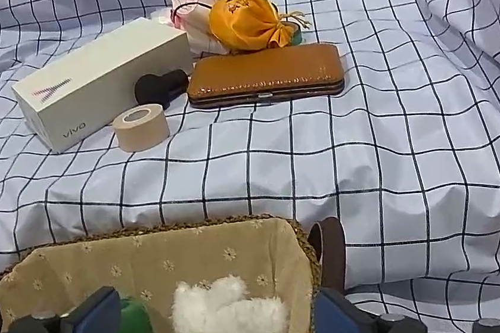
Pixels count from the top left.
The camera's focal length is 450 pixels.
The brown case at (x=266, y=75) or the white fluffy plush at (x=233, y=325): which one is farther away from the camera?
the brown case

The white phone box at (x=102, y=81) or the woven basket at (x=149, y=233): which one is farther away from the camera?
the white phone box

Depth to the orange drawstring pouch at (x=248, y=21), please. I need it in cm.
44 cm

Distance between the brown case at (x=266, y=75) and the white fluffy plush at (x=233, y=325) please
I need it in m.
0.25 m

